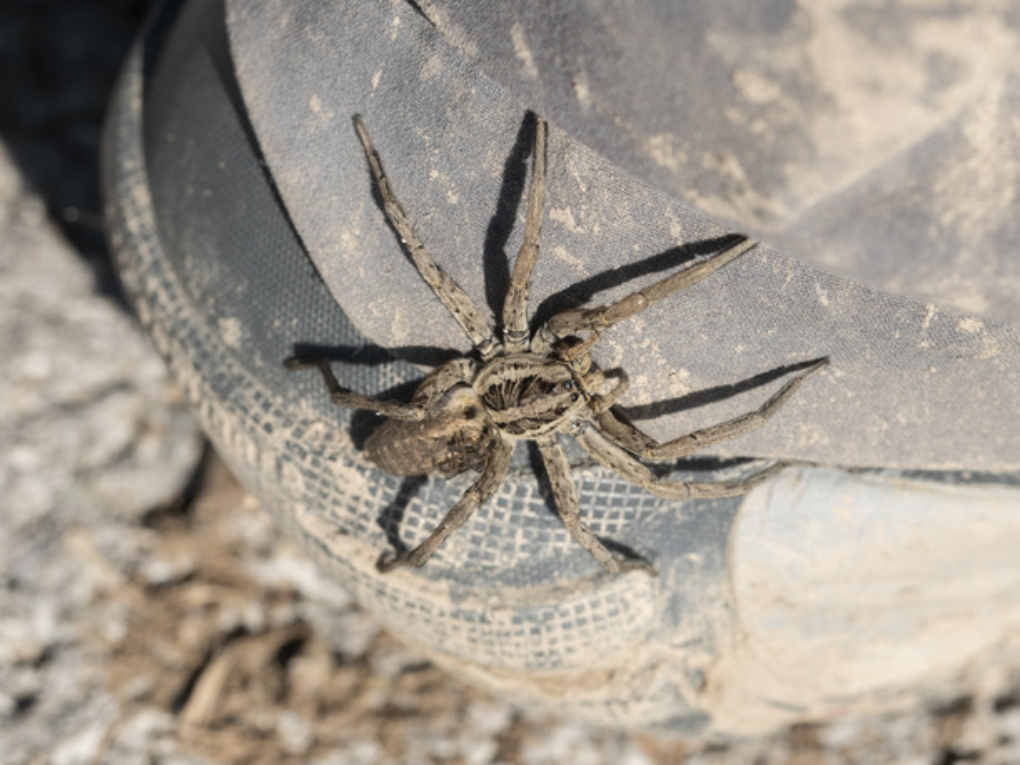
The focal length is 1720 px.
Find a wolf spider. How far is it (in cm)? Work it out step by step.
Position in the image: (531, 386)
Opposite edges: (291, 361), (782, 466)
Size in the image = sqrt((782 - 291)**2 + (466 - 361)**2) = 502 px
True size ~ 5.4 cm
Distance from the camera = focal length * true size / size in the image = 1720 * 5.4 / 502 = 18.5 cm
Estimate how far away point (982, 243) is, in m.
0.15
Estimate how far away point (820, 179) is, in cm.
14.3
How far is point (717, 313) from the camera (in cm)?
17.1
